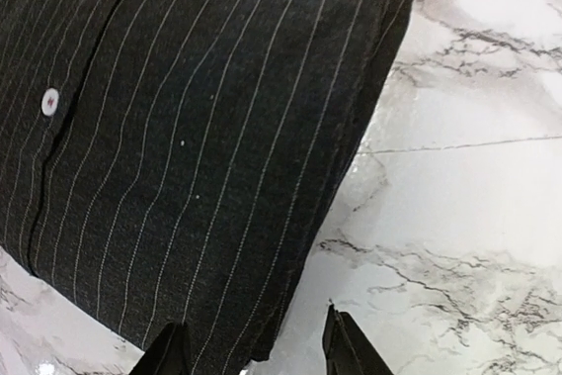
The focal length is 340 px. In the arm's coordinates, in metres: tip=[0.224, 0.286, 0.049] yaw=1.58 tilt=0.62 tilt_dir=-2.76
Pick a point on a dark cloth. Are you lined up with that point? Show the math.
Dark cloth: pixel (254, 49)
Where the gripper would land if lowered straight down: (267, 310)
Gap right in the picture ≈ 0.000 m
Gap up in the picture ≈ 0.097 m
Picture right, in the arm's axes = (cos(yaw), sin(yaw)) = (cos(1.58), sin(1.58)) = (-0.009, 1.000)
Picture up, in the arm's axes = (-sin(yaw), cos(yaw)) = (-1.000, -0.009)
Move = gap right * picture right + gap up * picture up = 0.000 * (-0.009, 1.000) + 0.097 * (-1.000, -0.009) = (-0.097, -0.001) m
Target = tip + move = (0.224, 0.286) + (-0.097, -0.001) = (0.127, 0.285) m
Distance to move = sqrt((-0.097)^2 + (-0.001)^2) = 0.097 m
Lined up (within 0.02 m)? 0.097 >= 0.02, so no
